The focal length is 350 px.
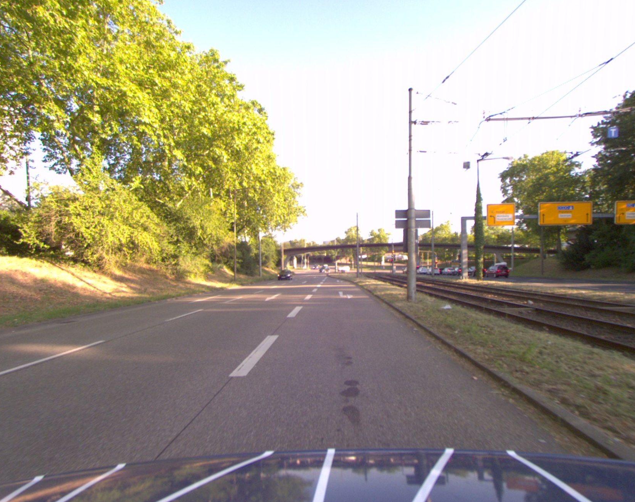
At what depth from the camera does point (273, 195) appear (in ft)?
155

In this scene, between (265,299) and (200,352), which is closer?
(200,352)

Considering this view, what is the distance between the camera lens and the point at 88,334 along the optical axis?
971 centimetres

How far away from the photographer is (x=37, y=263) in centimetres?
1933

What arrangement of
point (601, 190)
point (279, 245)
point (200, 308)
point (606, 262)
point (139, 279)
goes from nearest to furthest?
1. point (200, 308)
2. point (139, 279)
3. point (606, 262)
4. point (601, 190)
5. point (279, 245)

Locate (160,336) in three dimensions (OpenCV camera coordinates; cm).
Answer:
(-405, 223, 908)

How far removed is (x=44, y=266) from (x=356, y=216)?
3173 centimetres

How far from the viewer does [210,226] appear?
101ft

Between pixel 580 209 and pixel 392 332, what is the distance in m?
30.8

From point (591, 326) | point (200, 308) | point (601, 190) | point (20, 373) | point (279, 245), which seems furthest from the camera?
point (279, 245)

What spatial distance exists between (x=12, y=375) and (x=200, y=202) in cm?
2891

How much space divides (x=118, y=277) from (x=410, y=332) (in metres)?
20.2

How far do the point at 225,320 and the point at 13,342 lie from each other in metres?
5.28

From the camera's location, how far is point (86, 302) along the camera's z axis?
1624 cm

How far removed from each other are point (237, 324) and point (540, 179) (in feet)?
176

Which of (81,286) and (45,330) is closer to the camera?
(45,330)

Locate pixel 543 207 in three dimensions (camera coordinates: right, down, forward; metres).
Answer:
(20.01, -3.72, 30.36)

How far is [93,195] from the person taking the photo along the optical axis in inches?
830

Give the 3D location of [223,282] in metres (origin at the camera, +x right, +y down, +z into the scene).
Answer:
(-9.21, 3.21, 34.70)

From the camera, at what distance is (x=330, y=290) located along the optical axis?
933 inches

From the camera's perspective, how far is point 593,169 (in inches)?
1904

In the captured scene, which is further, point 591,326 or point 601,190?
point 601,190

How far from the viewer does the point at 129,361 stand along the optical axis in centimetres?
667
